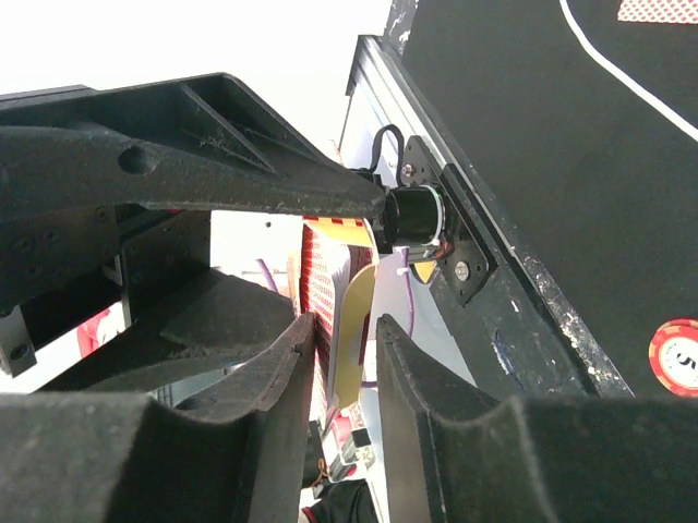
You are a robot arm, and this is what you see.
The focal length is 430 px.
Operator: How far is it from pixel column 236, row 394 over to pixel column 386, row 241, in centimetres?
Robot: 34.2 centimetres
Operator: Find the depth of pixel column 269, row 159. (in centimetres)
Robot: 14.3 centimetres
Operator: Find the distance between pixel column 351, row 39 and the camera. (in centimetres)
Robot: 60.5 centimetres
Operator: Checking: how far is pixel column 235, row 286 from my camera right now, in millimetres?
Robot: 207 millimetres
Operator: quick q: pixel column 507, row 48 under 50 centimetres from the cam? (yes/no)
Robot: yes
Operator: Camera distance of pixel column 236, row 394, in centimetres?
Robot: 7.8 centimetres
